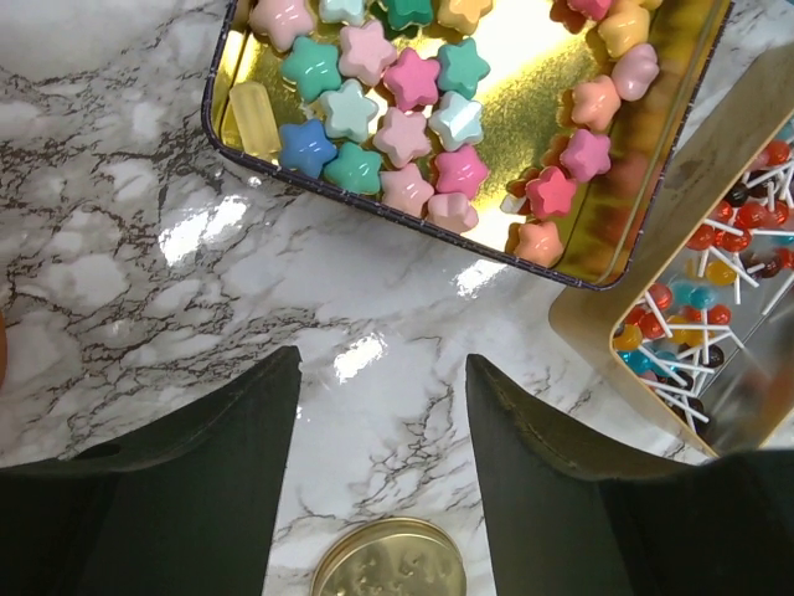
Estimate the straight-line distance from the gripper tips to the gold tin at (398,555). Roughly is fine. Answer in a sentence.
Measured from the fingertips, the gold tin at (398,555) is 15 cm away.
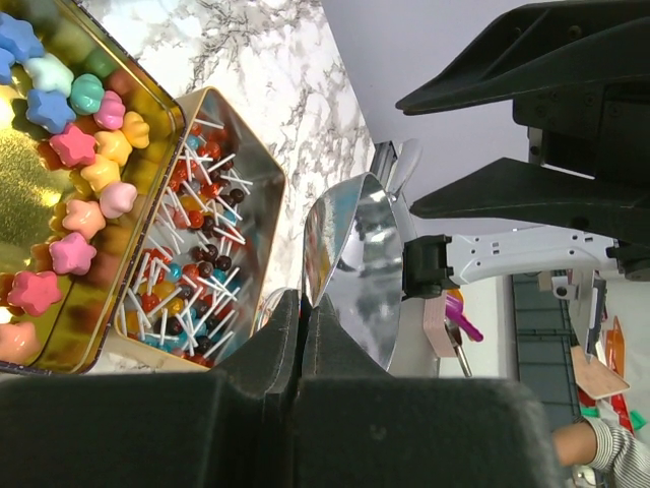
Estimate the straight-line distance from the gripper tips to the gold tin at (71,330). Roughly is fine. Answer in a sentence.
Measured from the fingertips, the gold tin at (71,330) is 15 cm away.
